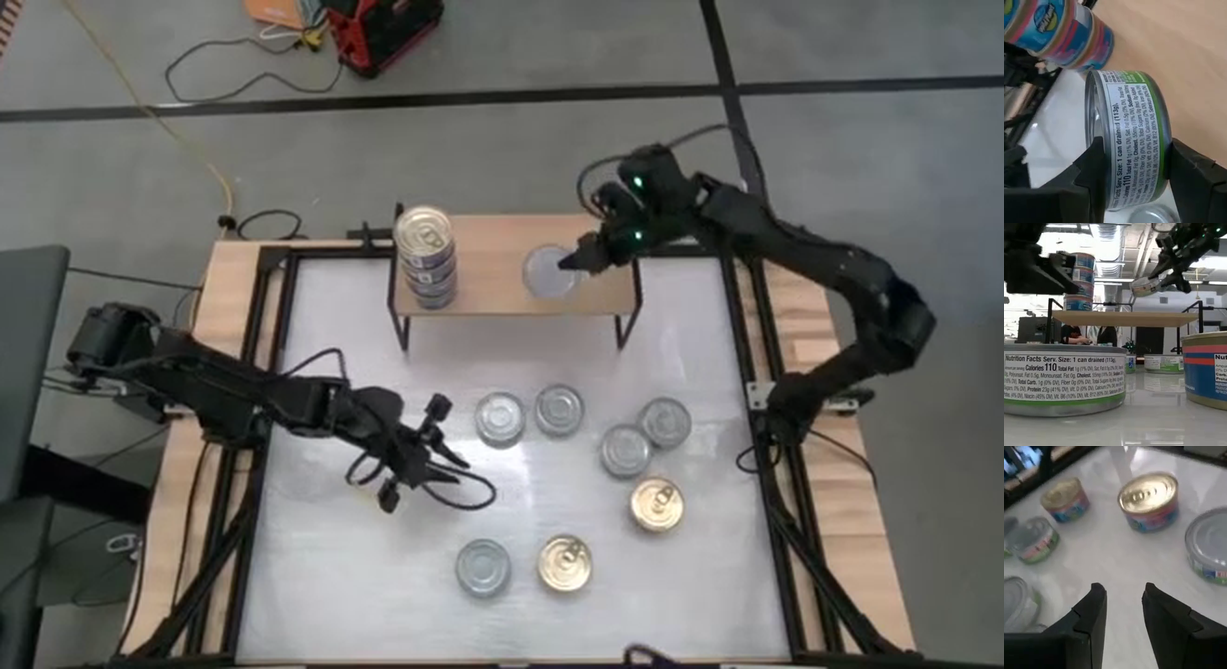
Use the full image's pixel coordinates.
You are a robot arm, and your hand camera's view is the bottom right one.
### how wide is the gold-topped can seen at column 1148, row 498, more than 20 cm? Write 1 for yes and 0 for no.
0

